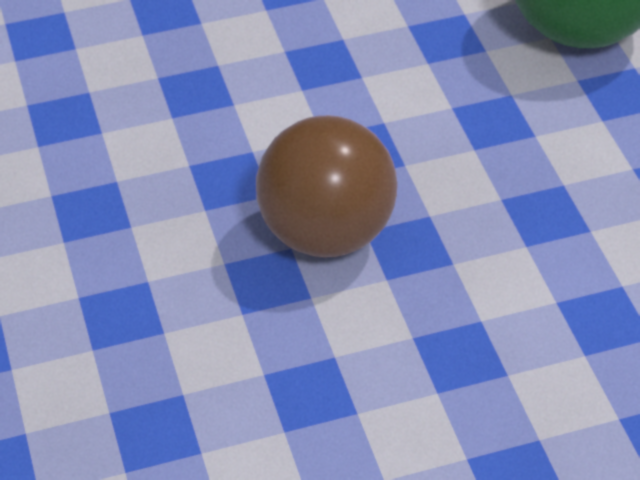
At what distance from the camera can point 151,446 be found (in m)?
0.42

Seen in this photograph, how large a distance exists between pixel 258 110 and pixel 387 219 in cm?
7.6

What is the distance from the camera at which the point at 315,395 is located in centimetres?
43.0

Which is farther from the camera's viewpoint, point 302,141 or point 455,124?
point 455,124

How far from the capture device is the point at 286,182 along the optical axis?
439 mm

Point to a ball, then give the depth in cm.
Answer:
(326,186), 43.5 cm

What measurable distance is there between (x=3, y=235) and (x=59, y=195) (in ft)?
0.07

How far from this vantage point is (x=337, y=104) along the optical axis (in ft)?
1.67

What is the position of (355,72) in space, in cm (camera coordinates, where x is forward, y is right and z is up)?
(51.9, 1.1, 5.4)

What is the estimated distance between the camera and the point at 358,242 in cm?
44.7

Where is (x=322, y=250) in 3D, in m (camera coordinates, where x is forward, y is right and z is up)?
(0.447, 0.001, -0.003)

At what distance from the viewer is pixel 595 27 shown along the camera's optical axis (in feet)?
1.64

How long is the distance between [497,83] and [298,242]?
0.10m

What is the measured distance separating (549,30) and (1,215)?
0.18m

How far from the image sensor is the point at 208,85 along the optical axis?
1.691 ft

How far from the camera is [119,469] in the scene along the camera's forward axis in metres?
0.41

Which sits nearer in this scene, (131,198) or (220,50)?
(131,198)
